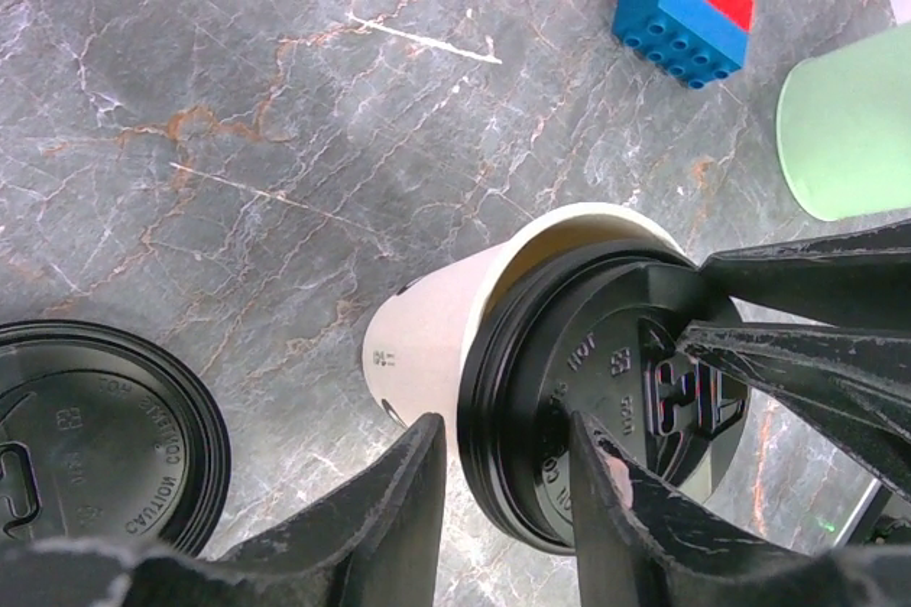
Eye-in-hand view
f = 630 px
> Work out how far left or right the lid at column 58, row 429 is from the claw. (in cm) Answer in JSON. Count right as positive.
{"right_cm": -13.6}
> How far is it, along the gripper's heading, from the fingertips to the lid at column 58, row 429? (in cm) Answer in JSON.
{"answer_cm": 2.0}
